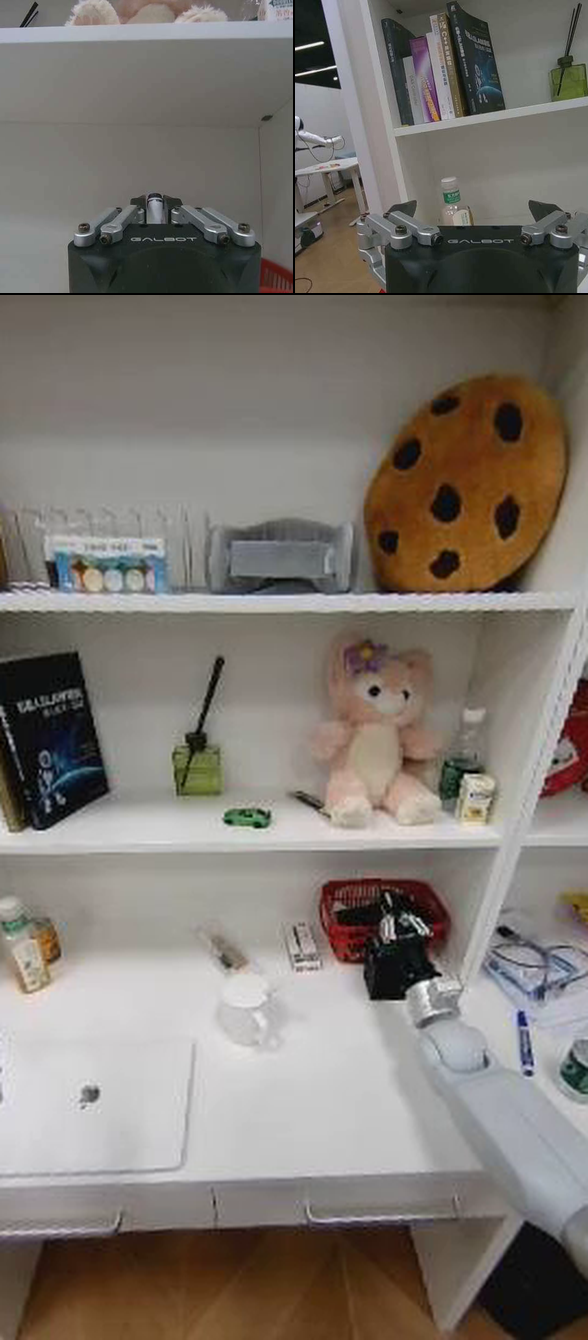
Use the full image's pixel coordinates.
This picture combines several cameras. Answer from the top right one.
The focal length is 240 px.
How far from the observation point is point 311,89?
13.496 ft

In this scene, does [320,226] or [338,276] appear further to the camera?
[320,226]

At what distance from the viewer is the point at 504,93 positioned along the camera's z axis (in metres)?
0.716

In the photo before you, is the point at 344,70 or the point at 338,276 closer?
the point at 344,70

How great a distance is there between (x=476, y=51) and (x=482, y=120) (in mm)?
238

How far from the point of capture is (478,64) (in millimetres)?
602

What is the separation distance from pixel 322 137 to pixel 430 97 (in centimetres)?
257.4

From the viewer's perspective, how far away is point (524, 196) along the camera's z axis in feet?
2.448

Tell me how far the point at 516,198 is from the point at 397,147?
430 mm

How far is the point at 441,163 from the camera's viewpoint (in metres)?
0.798

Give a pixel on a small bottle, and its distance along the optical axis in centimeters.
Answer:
(453,205), 58.0 centimeters

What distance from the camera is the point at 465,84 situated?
0.556m

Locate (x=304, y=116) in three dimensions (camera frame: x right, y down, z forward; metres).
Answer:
(-2.376, -0.515, 4.371)

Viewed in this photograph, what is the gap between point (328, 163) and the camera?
3.655 meters

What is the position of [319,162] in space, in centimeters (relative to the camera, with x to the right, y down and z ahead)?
(-223.0, 29.8, 456.8)

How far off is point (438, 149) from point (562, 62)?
17.68 inches

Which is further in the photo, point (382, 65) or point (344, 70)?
point (344, 70)

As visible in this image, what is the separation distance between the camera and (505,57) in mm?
701
